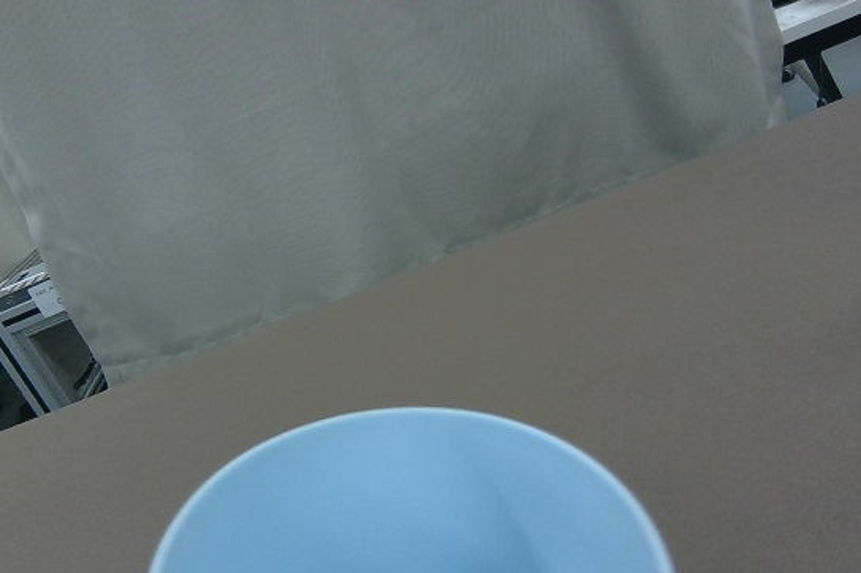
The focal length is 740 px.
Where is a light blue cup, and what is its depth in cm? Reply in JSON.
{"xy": [409, 545], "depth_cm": 17.0}
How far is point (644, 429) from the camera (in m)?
0.256
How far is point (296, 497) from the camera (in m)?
0.162
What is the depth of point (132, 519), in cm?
33.8
